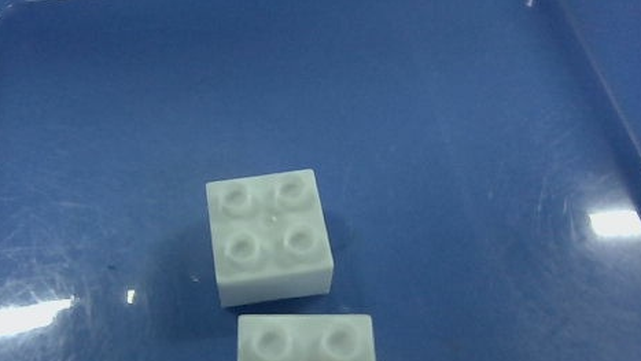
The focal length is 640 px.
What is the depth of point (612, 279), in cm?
18.9
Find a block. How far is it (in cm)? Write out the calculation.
Location: (272, 253)
Endpoints: (261, 176), (278, 298)
Size in pixels = √((278 − 261)² + (298 − 176)²) = 123 px
Real size ≈ 3.5 cm
Depth = focal length × real size / size in pixels = 640 × 3.5 / 123 = 18.2 cm
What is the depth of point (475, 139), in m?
0.215
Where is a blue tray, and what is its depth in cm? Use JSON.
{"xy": [455, 40], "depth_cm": 23.8}
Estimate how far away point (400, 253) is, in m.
0.195
